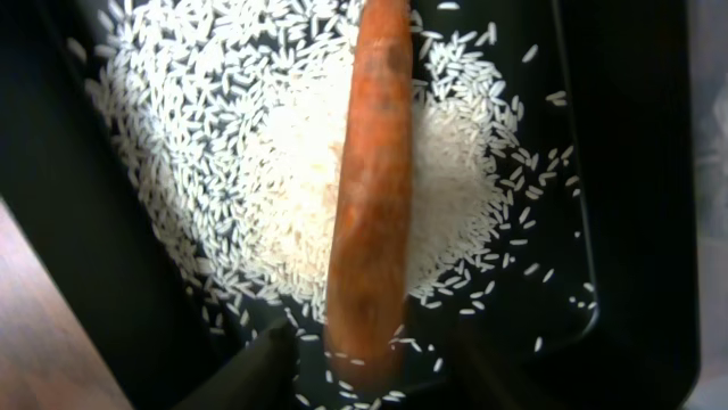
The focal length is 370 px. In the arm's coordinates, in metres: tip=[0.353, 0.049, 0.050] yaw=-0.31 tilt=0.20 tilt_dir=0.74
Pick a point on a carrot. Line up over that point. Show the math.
Carrot: pixel (367, 267)
Going straight down, the gripper lands at: (354, 276)
Gap right in the image ≈ 0.005 m
Gap up in the image ≈ 0.004 m
Image right, in the arm's axes = (cos(yaw), sin(yaw)) = (cos(-0.31), sin(-0.31)) = (0.952, -0.305)
Image up, in the arm's axes = (-sin(yaw), cos(yaw)) = (0.305, 0.952)
Move = gap right × image right + gap up × image up = 0.005 × (0.952, -0.305) + 0.004 × (0.305, 0.952) = (0.006, 0.002) m
Target = tip + move = (0.353, 0.049) + (0.006, 0.002) = (0.359, 0.051) m
Length of the move = √(0.006² + 0.002²) = 0.006 m
Already lined up (within 0.02 m)? 0.006 < 0.02, so yes
